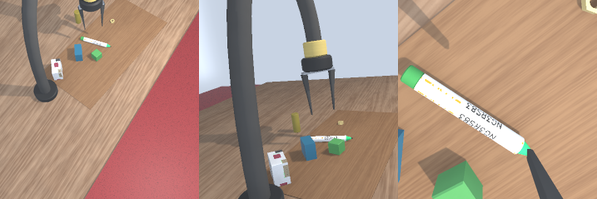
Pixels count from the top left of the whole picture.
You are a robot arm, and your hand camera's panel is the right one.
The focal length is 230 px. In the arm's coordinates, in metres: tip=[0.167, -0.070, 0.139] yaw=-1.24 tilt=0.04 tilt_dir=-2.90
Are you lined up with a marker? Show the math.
Marker: at (464, 110)
Where the gripper would land: (471, 97)
Gap right in the image ~ -0.004 m
Gap up in the image ~ -0.006 m
Image right, in the arm's axes = (cos(yaw), sin(yaw)) = (cos(-1.24), sin(-1.24)) = (0.325, -0.946)
Image up, in the arm's axes = (-sin(yaw), cos(yaw)) = (0.946, 0.325)
Move = gap right * image right + gap up * image up = -0.004 * (0.325, -0.946) + (-0.006) * (0.946, 0.325) = (-0.007, 0.002) m
New position = tip + move = (0.167, -0.070) + (-0.007, 0.002) = (0.160, -0.068) m
Length of the move = sqrt((-0.007)**2 + 0.002**2) = 0.007 m
Lined up (within 0.02 m)? 0.007 < 0.02, so yes
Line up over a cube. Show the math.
Cube: at (458, 184)
Where the gripper would land: (471, 97)
Gap right in the image ~ -0.008 m
Gap up in the image ~ -0.063 m
Image right, in the arm's axes = (cos(yaw), sin(yaw)) = (cos(-1.24), sin(-1.24)) = (0.325, -0.946)
Image up, in the arm's axes = (-sin(yaw), cos(yaw)) = (0.946, 0.325)
Move = gap right * image right + gap up * image up = -0.008 * (0.325, -0.946) + (-0.063) * (0.946, 0.325) = (-0.062, -0.013) m
New position = tip + move = (0.167, -0.070) + (-0.062, -0.013) = (0.105, -0.083) m
Length of the move = sqrt((-0.062)**2 + (-0.013)**2) = 0.063 m
Lined up already (within 0.02 m)? 0.063 >= 0.02, so no
